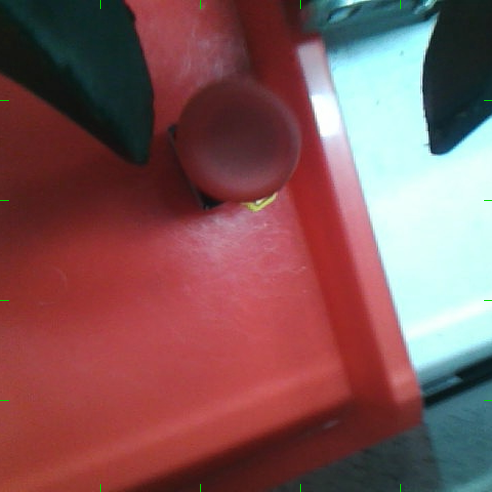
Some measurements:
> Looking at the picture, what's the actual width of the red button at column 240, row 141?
Around 0.037m across.
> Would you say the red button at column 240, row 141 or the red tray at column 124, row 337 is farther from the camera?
It would be the red tray.
